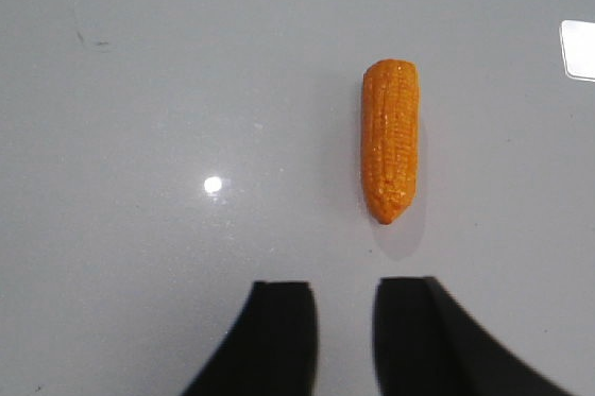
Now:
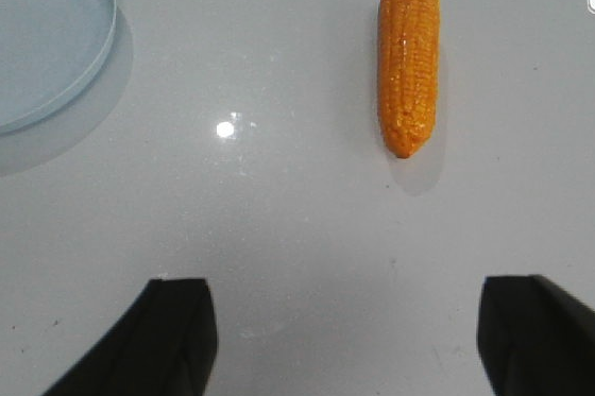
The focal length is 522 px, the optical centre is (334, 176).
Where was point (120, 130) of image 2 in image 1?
[113, 195]
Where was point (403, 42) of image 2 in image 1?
[384, 117]
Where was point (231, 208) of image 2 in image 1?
[218, 272]
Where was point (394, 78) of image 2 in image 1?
[376, 148]
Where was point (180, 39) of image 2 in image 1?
[174, 109]
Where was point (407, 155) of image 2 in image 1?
[389, 221]
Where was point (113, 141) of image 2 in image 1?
[105, 206]
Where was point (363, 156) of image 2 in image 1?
[347, 222]
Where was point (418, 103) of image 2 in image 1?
[398, 172]
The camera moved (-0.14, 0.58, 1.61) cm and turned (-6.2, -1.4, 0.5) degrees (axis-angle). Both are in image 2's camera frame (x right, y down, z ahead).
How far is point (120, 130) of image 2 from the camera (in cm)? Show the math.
Match in image 1: (113, 195)
Lens distortion: small
Without the rotation = (113, 195) rotated by (6.2, 1.4, -0.5) degrees = (127, 140)
Shift in y = 140 - 130 = 10 px
Pixels from centre = 140 - 176 = -36 px
Depth = (focal length * move down - pixels from centre * move ahead) / shift = (522 * 0.58 - (-36) * 1.61) / 10 = (302.76 - (-57.96)) / 10 = 360.72 / 10 = 36.1 cm
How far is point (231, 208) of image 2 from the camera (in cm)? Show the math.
Match in image 1: (218, 272)
Lens distortion: small
Without the rotation = (218, 272) rotated by (6.2, 1.4, -0.5) degrees = (233, 215)
Shift in y = 215 - 208 = 7 px, too small to triangulate
Depth by eye ≈ 33.6 cm
